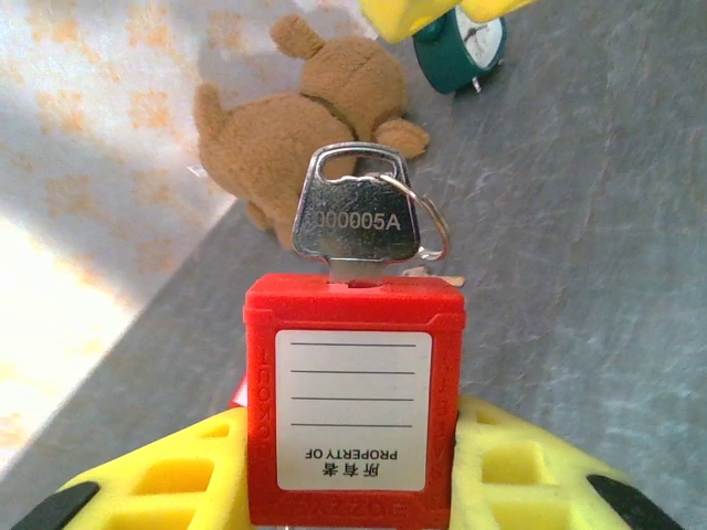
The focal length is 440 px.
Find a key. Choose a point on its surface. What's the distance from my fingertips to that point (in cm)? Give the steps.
Where the fingertips would meet: pixel (353, 426), depth ≈ 9.4 cm
Key: pixel (355, 221), depth ≈ 8.1 cm
Ahead = object depth − fingertip depth = 8.1 − 9.4 = -1.3 cm
Right of the fingertips ≈ 0.0 cm
Down from the fingertips ≈ -4.3 cm
Straight-line distance = √(ahead² + right² + down²) = √((-1.3)² + 0.0² + (-4.3)²) = 4.5 cm
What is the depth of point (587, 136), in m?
0.322
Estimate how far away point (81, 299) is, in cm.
55.1
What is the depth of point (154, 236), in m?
0.581
